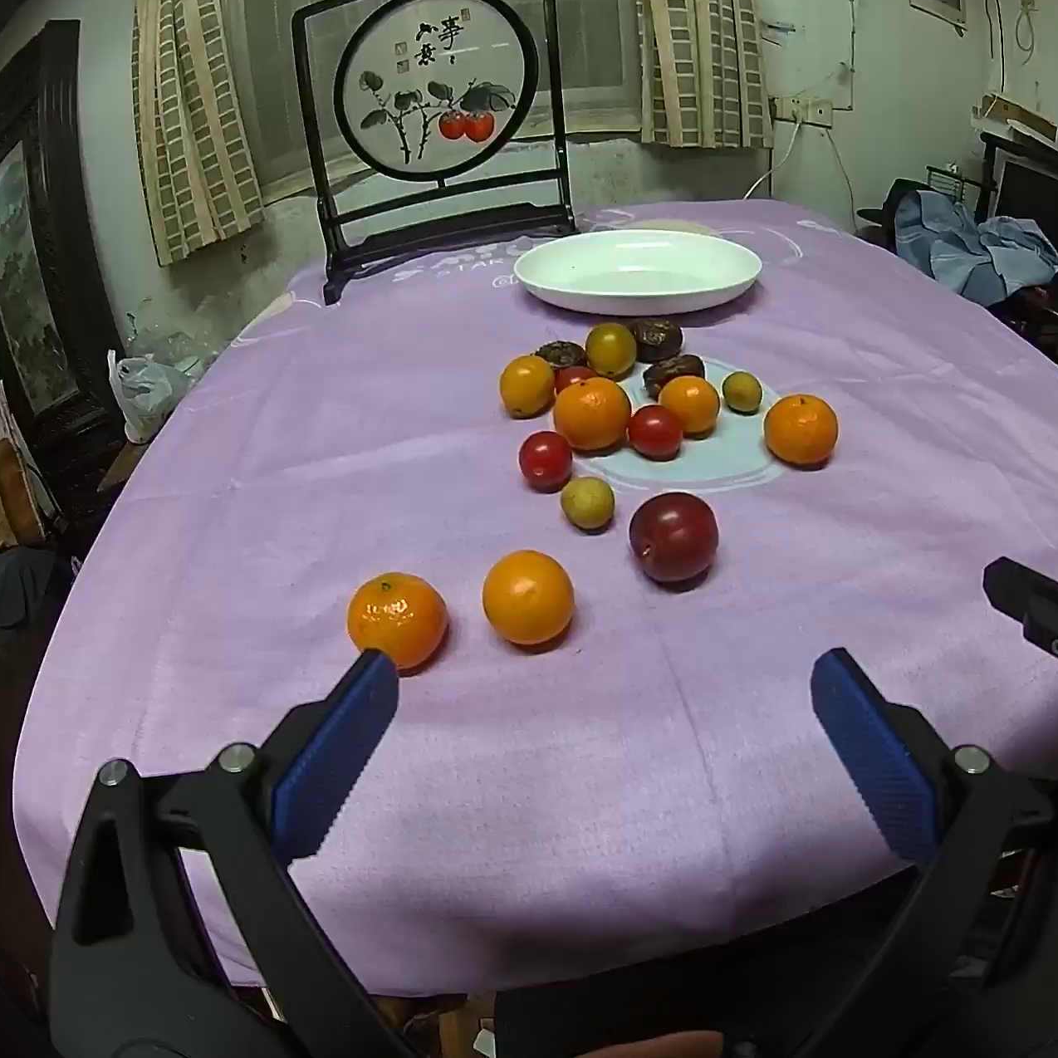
<question>Could you work out how the mandarin at (398, 620) must move to reach the fruit at (603, 411), in terms of the camera's left/right, up/down and forward/back? Report lengths in centimetres.</question>
<answer>8 to the right / 9 up / 9 forward</answer>
<question>Considering only width, is the fruit too wide to pass between fingers opened to 10 centimetres? (Y/N)</question>
<answer>N</answer>
<question>If the robot picked up the fruit and set it down at the white plate at (639, 271), would the object move farther from the camera or closer to the camera?</question>
<answer>farther</answer>
<question>hey, in this photo is the mandarin on the left or right side of the white plate at (639, 271)?</question>
<answer>left</answer>
<question>In the image, is the white plate at (639, 271) up or down from the mandarin?</question>
<answer>up</answer>
